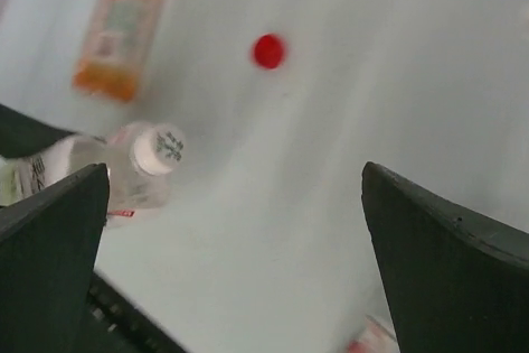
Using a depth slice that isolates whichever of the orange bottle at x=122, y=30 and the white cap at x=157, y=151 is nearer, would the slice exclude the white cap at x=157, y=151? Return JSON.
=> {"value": "no"}
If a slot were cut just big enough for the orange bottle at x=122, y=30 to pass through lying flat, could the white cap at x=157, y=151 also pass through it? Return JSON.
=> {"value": "yes"}
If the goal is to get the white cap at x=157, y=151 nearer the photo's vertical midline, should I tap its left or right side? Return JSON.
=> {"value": "left"}
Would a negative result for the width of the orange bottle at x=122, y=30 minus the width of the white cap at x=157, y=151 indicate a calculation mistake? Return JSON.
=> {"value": "yes"}
